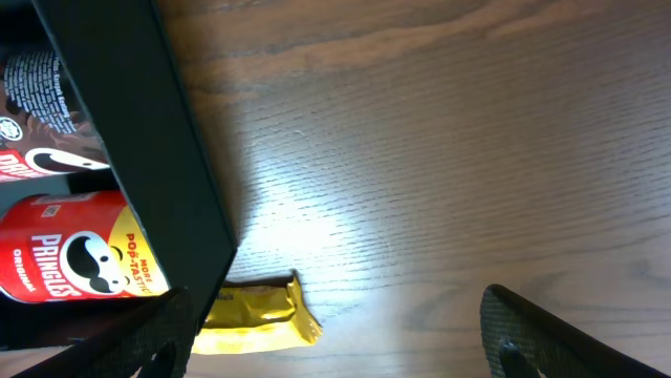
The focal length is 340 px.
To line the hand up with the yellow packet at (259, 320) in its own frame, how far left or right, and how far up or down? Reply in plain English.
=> Aligning the claw with the yellow packet at (259, 320) in gripper coordinates takes 5.5 cm left and 12.5 cm down.
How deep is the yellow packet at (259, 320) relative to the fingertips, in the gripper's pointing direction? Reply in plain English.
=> The approach-axis offset between the TCP and the yellow packet at (259, 320) is 11.7 cm.
